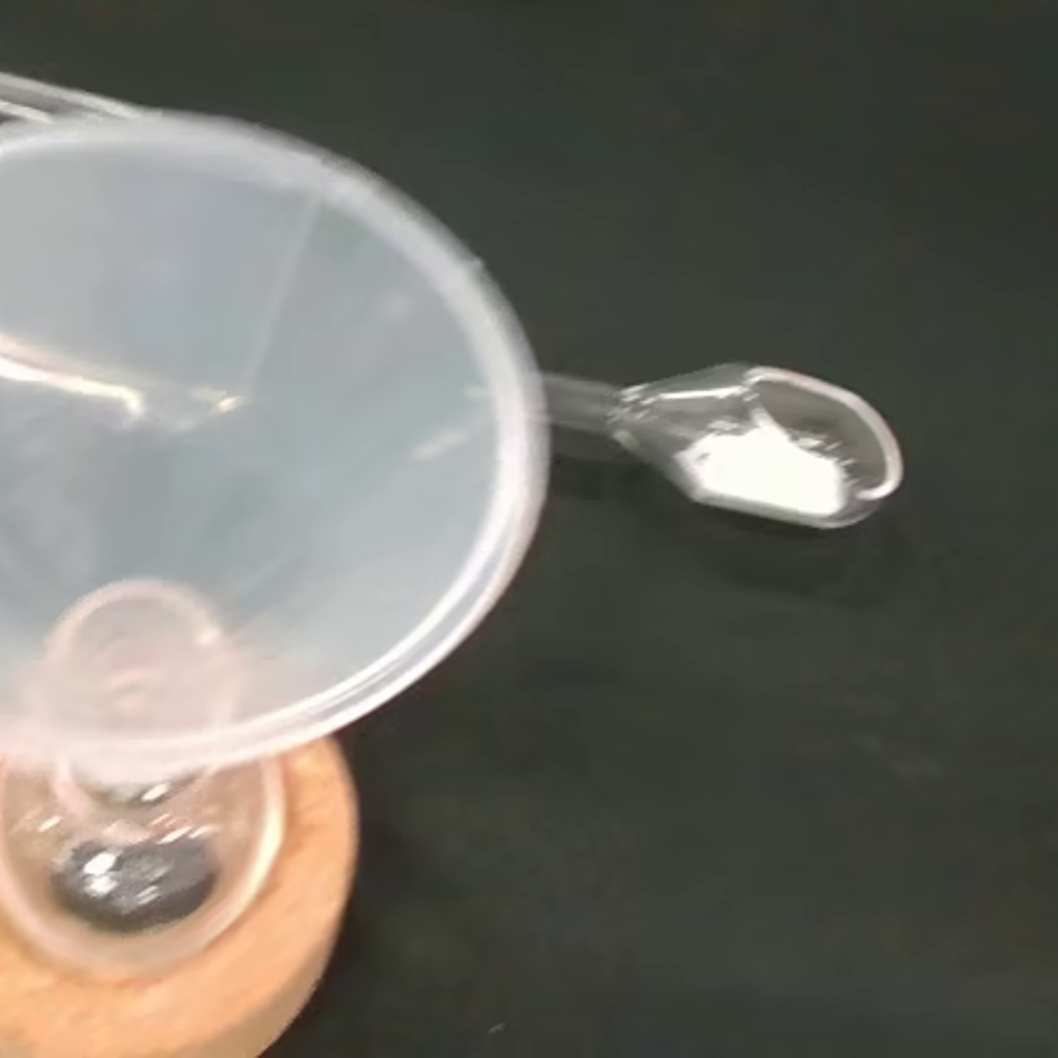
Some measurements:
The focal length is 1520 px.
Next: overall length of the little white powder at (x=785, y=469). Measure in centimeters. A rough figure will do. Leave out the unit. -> 4
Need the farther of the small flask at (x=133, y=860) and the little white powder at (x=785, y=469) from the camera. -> little white powder
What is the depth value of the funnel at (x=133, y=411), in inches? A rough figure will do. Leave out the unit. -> 9
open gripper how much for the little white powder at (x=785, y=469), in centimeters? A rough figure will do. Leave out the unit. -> 2
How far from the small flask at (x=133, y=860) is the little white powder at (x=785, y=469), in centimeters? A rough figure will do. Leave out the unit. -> 20
